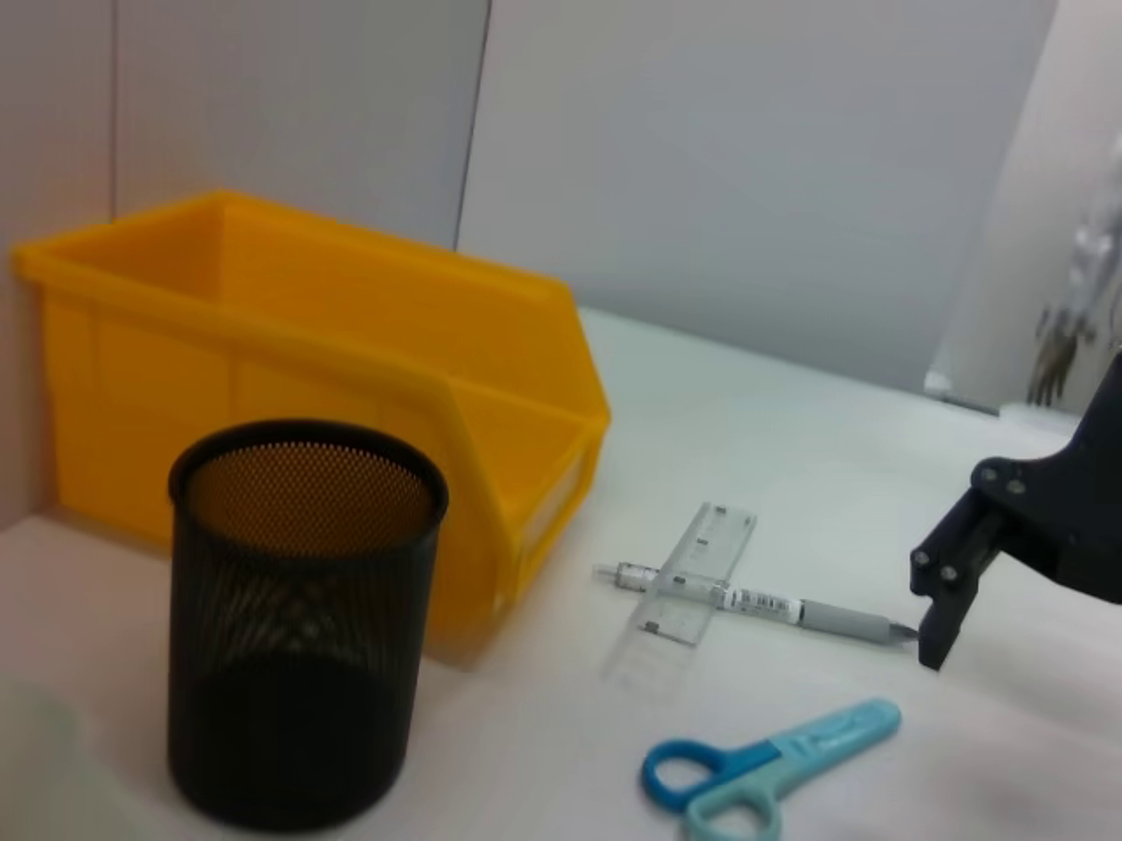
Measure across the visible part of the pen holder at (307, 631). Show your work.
True size ≈ 7.6 cm
Edges: (171, 625), (425, 627)
Apparent size = sqrt((425 - 171)^2 + (627 - 625)^2) = 254 px
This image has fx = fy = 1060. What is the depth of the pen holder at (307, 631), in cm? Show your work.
Distance = focal length * true size / apparent size = 1060 * 7.6 / 254 = 31.7 cm
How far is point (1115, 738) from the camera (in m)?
0.455
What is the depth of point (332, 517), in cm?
37.7
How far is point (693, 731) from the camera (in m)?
0.412
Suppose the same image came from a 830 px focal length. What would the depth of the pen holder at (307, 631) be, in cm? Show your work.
Distance = focal length * true size / apparent size = 830 * 7.6 / 254 = 24.8 cm
